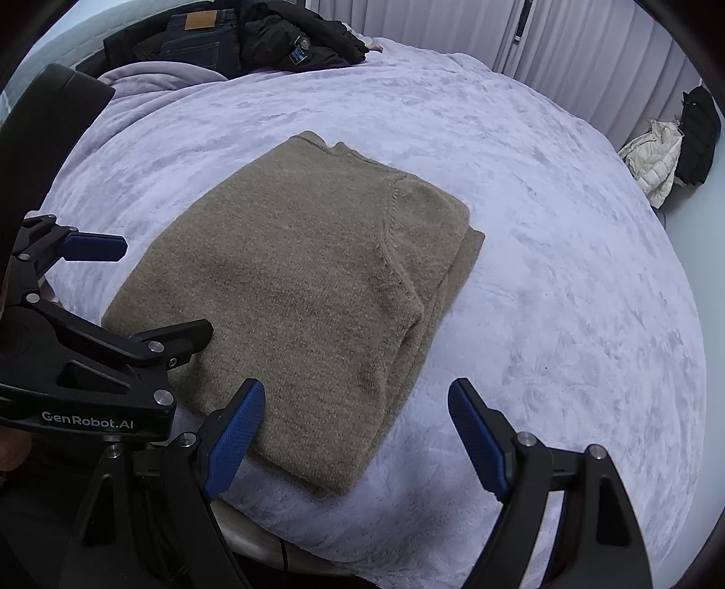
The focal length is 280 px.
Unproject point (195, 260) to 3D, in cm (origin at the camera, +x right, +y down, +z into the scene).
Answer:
(-10.1, -3.1, 15.5)

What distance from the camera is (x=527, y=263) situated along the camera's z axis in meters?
0.238

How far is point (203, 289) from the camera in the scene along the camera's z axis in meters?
0.150

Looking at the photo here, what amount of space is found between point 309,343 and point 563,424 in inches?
7.69

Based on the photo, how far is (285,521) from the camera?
0.454 feet

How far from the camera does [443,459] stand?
147mm

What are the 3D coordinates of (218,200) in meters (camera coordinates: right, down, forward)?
(-0.104, -0.083, 0.183)

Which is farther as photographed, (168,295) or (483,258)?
(483,258)

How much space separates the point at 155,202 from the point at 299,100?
0.340 m

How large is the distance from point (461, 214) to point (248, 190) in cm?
17.6

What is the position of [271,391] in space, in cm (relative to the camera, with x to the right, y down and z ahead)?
(-4.2, 4.1, 13.1)

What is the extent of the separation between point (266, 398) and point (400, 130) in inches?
16.25

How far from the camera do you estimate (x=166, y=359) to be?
3.66 inches

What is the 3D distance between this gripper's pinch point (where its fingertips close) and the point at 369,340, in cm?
2.5

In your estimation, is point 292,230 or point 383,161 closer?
point 292,230

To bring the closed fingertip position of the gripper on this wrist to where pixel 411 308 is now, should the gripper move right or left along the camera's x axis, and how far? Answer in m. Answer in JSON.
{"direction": "right", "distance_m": 0.028}

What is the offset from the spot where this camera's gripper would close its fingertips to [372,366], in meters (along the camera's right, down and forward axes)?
(0.007, -0.009, 0.004)

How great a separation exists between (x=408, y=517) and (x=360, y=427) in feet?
0.259

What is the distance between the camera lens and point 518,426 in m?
0.155

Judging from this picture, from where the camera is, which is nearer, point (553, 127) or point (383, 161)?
point (383, 161)

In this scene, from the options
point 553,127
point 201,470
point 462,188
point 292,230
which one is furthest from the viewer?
point 553,127

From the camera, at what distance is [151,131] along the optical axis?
1.136 feet

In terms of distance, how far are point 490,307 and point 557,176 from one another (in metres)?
0.364

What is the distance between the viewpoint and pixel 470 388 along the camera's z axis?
10.2cm

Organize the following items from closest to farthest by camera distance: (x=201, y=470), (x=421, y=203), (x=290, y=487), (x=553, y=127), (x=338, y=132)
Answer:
(x=201, y=470), (x=290, y=487), (x=421, y=203), (x=338, y=132), (x=553, y=127)

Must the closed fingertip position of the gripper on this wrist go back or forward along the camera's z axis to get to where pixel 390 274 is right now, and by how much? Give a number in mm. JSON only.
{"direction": "forward", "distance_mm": 26}

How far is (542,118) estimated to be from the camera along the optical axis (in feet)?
1.737
